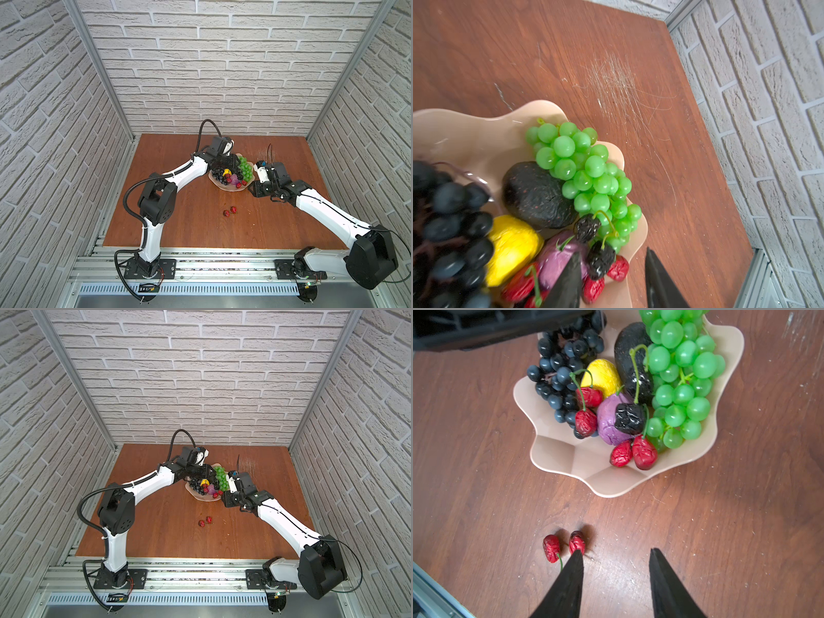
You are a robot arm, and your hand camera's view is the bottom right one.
**Question:** Quick check: how far is the lemon at (600, 376) from the purple fruit at (609, 425)?
**Answer:** About 60mm.

**Question:** Quick check: how far is the point at (702, 402) from the point at (656, 488)?
**Answer:** About 114mm.

**Question:** Quick check: how far is the fruit bowl at (593, 470) from the point at (474, 488)?
**Answer:** About 260mm.

